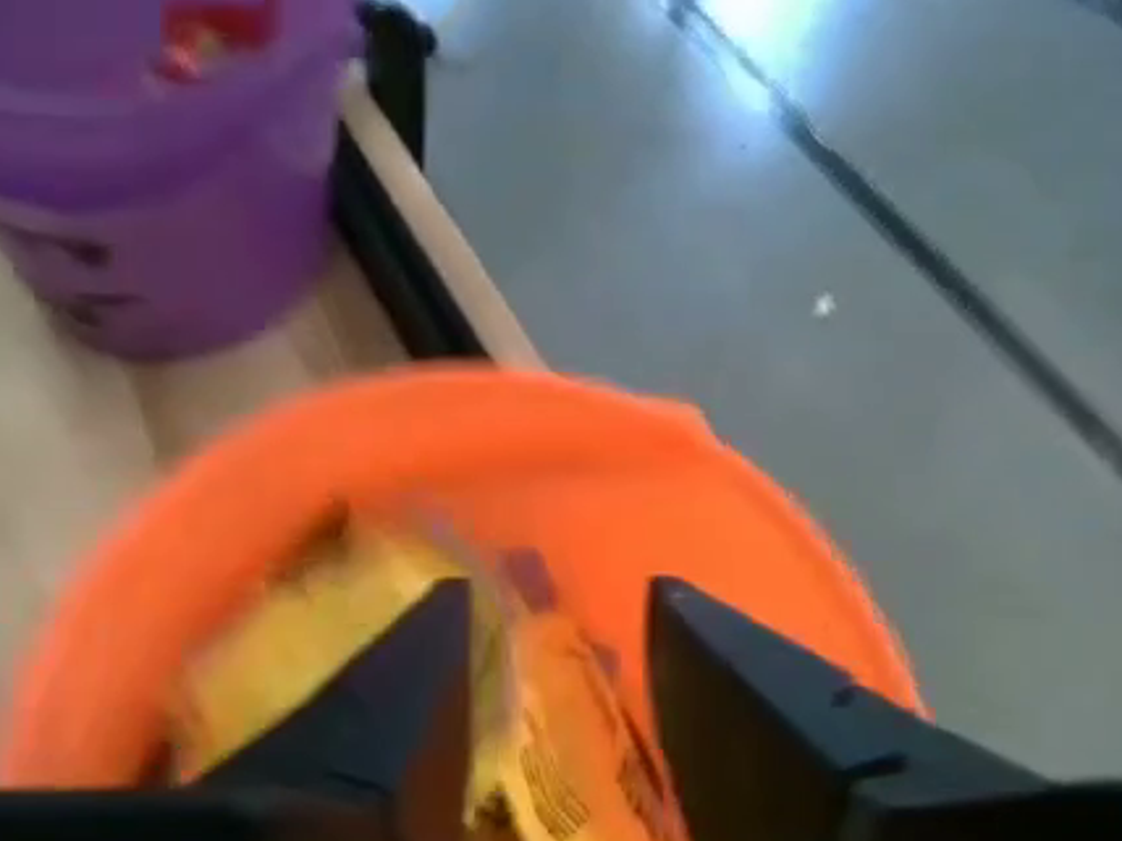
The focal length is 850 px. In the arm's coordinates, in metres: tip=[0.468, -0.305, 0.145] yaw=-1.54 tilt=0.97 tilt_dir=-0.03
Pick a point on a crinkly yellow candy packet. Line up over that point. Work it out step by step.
Crinkly yellow candy packet: pixel (541, 766)
Spot straight below the gripper: (523, 740)
Gap right in the image ≈ 0.004 m
Gap up in the image ≈ -0.004 m
Image right, in the arm's axes = (cos(yaw), sin(yaw)) = (cos(-1.54), sin(-1.54)) = (0.031, -1.000)
Image up, in the arm's axes = (-sin(yaw), cos(yaw)) = (1.000, 0.031)
Move = gap right * image right + gap up * image up = 0.004 * (0.031, -1.000) + (-0.004) * (1.000, 0.031) = (-0.004, -0.004) m
New position = tip + move = (0.468, -0.305) + (-0.004, -0.004) = (0.464, -0.309) m
Distance to move = sqrt((-0.004)^2 + (-0.004)^2) = 0.006 m
Lined up to begin with (within 0.02 m)? 0.006 < 0.02, so yes
